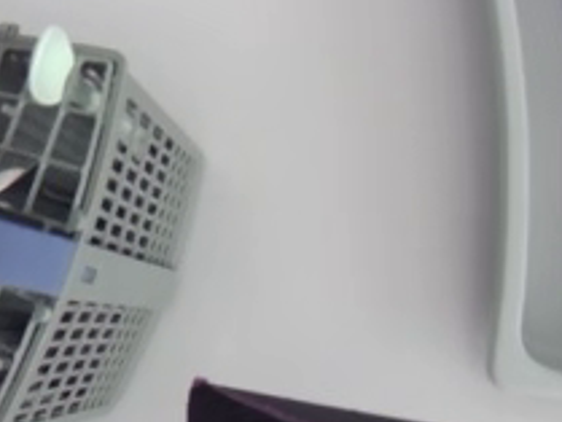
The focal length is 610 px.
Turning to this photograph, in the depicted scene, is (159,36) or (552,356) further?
(159,36)

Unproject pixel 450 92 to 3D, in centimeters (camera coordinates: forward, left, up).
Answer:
(29.8, -8.9, 5.7)

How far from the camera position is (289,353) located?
28.6 centimetres

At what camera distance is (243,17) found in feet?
1.054

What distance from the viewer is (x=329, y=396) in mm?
280

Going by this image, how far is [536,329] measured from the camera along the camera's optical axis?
0.270 metres

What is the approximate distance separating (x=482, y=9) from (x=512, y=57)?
0.220ft

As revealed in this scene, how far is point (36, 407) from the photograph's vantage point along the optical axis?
19.7 cm

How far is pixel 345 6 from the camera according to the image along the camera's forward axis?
0.314m

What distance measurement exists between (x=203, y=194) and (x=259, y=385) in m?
0.098

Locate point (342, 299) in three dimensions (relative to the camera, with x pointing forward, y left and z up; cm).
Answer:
(28.8, -3.0, -4.1)

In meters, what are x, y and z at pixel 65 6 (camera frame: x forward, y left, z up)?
(0.341, 0.123, 0.126)

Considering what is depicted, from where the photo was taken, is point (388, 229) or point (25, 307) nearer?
point (25, 307)

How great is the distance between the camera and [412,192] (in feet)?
0.959

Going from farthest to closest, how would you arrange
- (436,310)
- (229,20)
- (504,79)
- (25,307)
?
(229,20) > (436,310) > (504,79) > (25,307)

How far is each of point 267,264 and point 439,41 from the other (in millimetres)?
144

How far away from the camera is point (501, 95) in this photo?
0.253 meters

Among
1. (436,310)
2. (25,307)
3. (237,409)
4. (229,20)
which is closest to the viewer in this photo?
(237,409)

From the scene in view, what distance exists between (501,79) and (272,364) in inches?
6.54

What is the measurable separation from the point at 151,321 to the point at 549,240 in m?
0.199

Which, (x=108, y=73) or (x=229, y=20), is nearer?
(x=108, y=73)

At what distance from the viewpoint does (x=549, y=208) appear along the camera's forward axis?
278 mm
